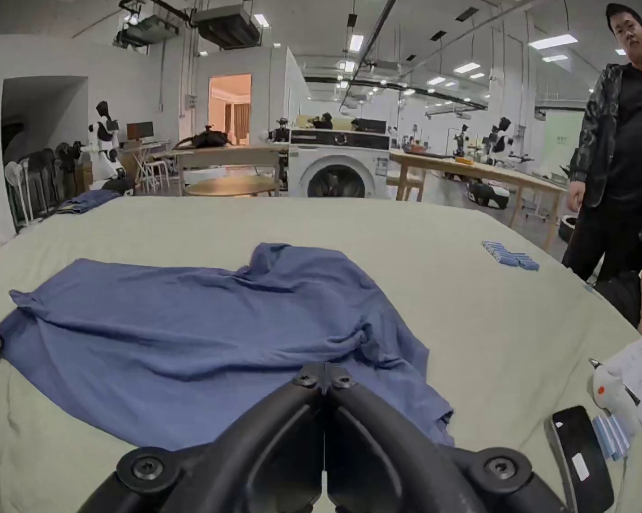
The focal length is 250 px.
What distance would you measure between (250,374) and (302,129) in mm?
1372

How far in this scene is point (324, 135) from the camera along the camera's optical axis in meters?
1.33

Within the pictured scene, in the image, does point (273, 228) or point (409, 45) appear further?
point (409, 45)

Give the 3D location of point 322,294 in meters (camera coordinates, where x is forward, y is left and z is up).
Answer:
(0.371, -0.002, -0.055)

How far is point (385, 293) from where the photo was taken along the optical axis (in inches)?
16.25

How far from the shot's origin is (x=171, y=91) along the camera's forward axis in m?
4.41

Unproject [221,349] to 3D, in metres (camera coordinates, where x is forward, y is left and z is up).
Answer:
(0.274, 0.117, -0.110)

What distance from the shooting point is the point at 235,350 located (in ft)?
0.89

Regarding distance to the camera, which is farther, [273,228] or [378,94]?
[378,94]

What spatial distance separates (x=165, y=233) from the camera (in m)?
0.59

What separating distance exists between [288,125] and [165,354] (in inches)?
114.34

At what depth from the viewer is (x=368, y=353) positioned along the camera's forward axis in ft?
0.93

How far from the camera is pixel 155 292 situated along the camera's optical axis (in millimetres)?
357

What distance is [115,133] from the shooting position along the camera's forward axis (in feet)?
8.73

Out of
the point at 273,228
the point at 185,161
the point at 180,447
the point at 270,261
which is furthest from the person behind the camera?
the point at 185,161

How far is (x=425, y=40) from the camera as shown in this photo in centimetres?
575.9

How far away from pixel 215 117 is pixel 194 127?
22.49 inches

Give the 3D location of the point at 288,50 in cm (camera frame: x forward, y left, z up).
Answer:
(483.3, 80.6, 499.9)

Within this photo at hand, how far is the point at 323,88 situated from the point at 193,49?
13.464 feet

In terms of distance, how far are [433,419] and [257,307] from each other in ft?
0.87

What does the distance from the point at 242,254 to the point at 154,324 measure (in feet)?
0.80

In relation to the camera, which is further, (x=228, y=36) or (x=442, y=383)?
(x=228, y=36)

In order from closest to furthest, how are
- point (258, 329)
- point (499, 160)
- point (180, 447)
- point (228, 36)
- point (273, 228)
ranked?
point (180, 447) → point (258, 329) → point (273, 228) → point (499, 160) → point (228, 36)
